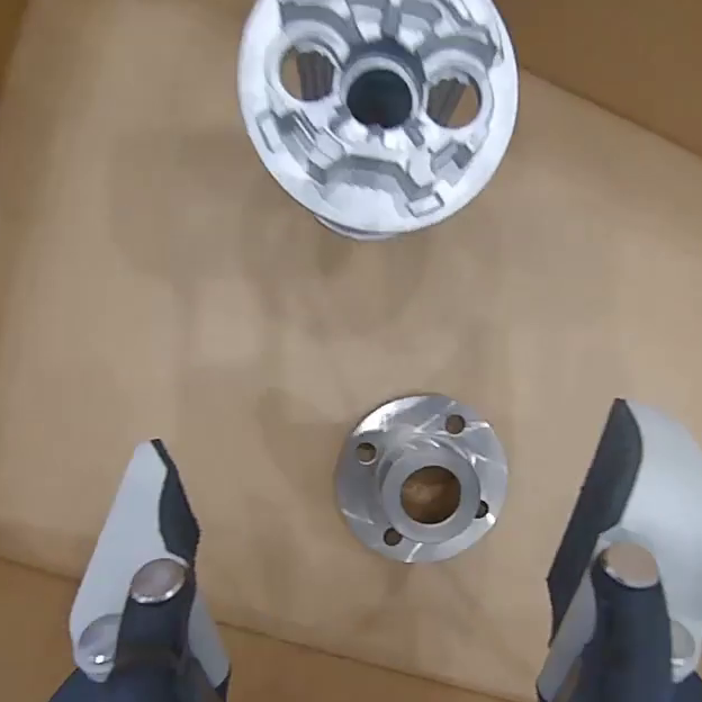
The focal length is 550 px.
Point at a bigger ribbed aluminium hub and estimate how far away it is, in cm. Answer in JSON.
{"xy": [377, 105], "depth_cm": 10.8}
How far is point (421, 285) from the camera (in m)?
0.177
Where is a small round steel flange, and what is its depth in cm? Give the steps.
Location: (424, 485)
Endpoints: (335, 478), (506, 478)
Span in the image = 506 - 335 = 171 px
Physical span ≈ 5.6 cm
Depth = focal length · physical span / span in the image = 550 · 5.6 / 171 = 18.0 cm
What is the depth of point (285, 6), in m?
0.101
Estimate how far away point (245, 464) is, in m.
0.178
